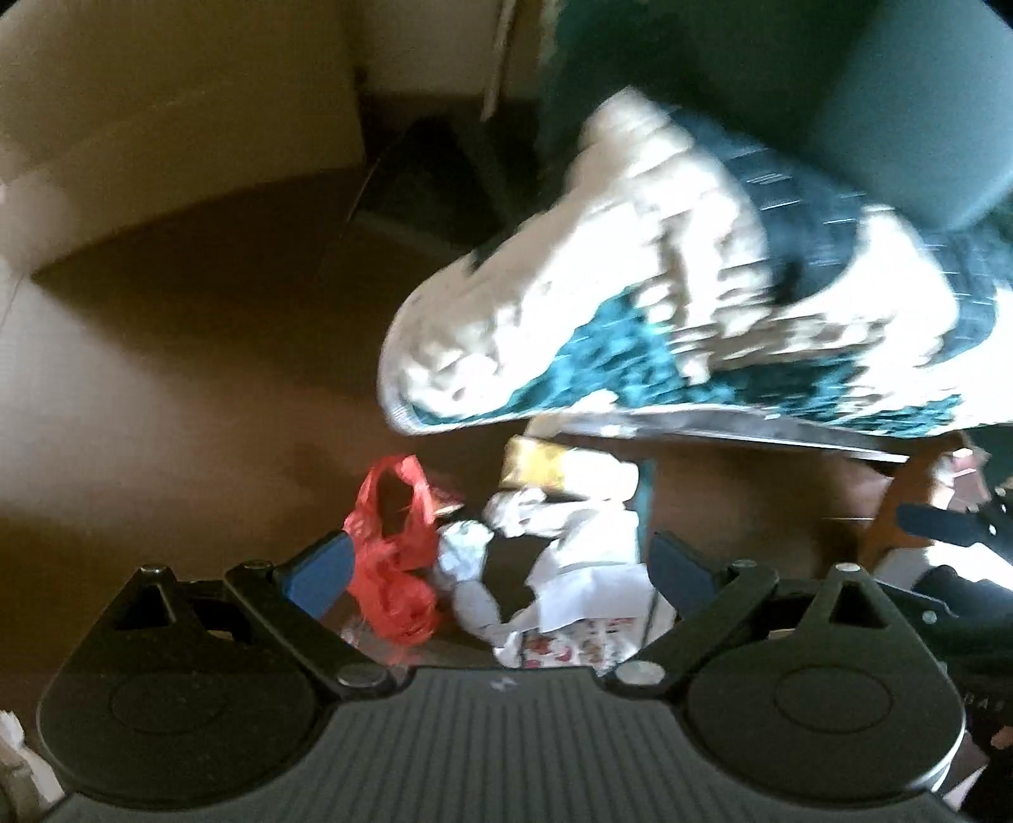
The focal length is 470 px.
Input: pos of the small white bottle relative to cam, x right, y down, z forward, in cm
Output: 7.6, 5.7, 45.4
